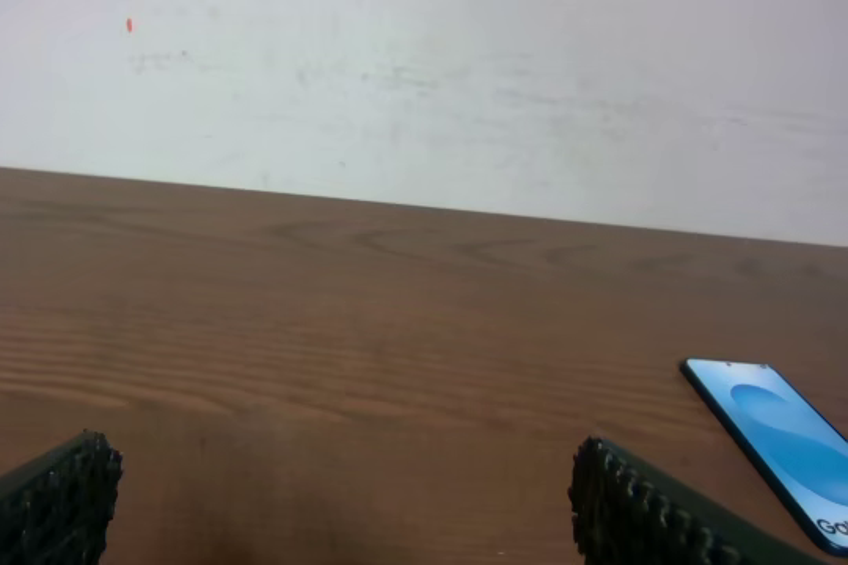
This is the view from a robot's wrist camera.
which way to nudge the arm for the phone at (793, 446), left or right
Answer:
right
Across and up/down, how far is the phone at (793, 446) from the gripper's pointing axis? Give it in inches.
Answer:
11.5 right, 6.7 down
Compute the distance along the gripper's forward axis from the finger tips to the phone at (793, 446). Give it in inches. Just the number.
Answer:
7.1
